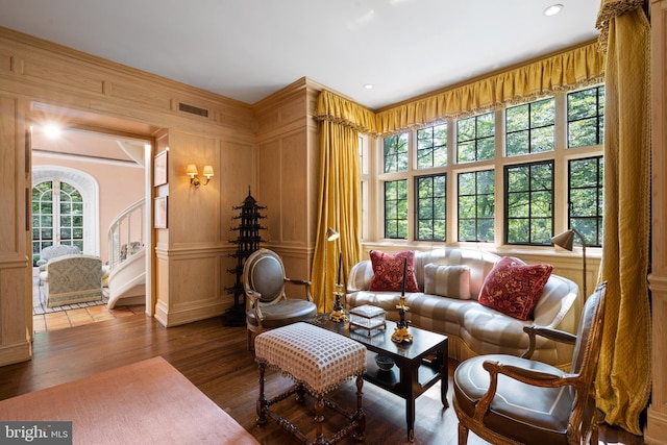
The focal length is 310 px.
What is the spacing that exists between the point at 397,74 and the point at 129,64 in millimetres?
2934

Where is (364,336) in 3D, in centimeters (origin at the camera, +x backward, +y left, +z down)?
(-219, -22, 81)

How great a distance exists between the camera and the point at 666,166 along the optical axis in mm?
1773

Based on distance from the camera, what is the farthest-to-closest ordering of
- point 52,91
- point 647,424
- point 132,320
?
point 132,320
point 52,91
point 647,424

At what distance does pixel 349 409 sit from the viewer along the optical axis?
2.12 meters

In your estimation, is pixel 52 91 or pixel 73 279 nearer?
pixel 52 91

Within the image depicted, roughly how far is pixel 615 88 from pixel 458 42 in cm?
133

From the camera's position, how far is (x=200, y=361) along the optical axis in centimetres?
285

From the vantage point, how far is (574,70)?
292cm

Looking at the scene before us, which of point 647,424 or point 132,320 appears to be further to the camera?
point 132,320

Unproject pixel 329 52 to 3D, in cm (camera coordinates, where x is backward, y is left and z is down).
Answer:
(-310, 4, -171)

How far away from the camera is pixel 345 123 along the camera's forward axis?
409 cm

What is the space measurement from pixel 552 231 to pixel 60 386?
15.3ft

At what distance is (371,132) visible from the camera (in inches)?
178

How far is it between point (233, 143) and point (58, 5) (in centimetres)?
216

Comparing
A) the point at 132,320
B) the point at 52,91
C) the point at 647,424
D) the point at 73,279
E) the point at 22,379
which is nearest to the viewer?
the point at 647,424

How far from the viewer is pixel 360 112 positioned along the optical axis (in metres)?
4.35

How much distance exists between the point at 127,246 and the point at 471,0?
582 centimetres

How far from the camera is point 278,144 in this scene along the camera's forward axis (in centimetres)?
421

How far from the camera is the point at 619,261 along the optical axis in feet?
6.70

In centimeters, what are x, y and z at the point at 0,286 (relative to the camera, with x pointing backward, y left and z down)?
(-272, 295, 56)

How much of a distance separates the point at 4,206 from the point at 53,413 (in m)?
1.91

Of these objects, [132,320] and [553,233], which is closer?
[553,233]
